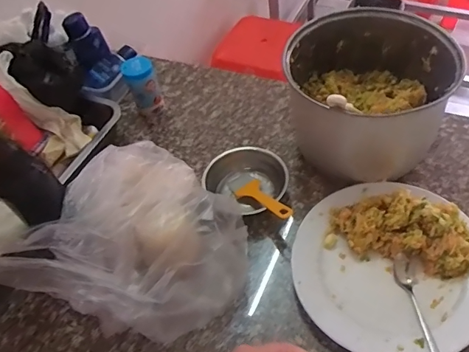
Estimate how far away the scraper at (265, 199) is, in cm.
57.9
